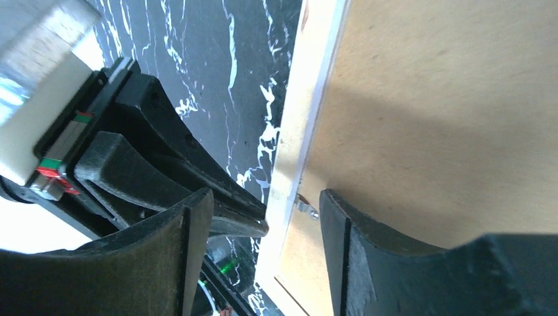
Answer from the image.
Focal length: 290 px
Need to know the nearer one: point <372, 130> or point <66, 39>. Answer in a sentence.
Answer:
Of point <66, 39> and point <372, 130>, the one nearer the lens is point <66, 39>.
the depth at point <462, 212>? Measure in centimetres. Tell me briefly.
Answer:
The range from the camera to point <462, 212> is 10.4 cm.
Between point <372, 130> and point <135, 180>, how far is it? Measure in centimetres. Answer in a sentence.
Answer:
The real-world distance between point <135, 180> and point <372, 130> is approximately 10.7 cm.
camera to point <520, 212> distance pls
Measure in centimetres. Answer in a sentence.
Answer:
The estimated depth of point <520, 212> from the camera is 9.2 cm.
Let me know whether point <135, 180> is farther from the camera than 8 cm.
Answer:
yes
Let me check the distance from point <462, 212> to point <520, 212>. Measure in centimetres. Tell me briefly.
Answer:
The distance separating point <462, 212> and point <520, 212> is roughly 1.6 cm.
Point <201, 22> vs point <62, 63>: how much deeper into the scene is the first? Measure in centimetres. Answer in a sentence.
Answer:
Along the depth axis, point <201, 22> lies beyond point <62, 63> by 8.4 cm.
